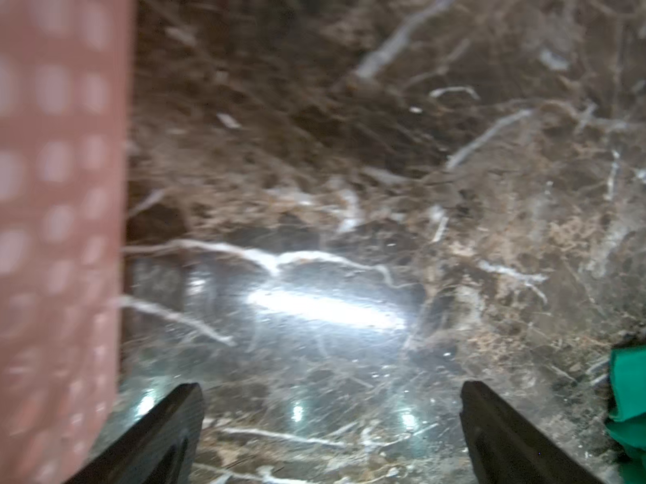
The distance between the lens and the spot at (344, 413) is 17.0 cm.
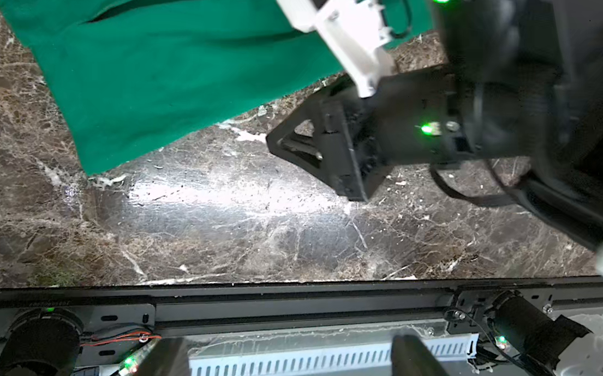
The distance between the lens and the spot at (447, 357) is 59.8 cm.
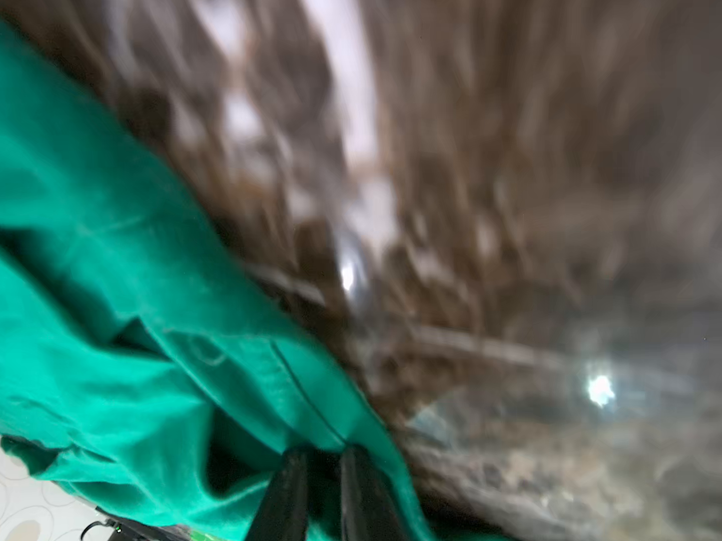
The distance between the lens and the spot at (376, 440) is 7.8 cm.
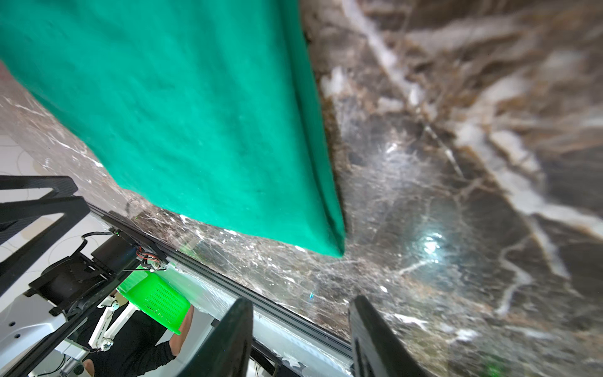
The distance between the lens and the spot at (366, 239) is 10.6 cm.
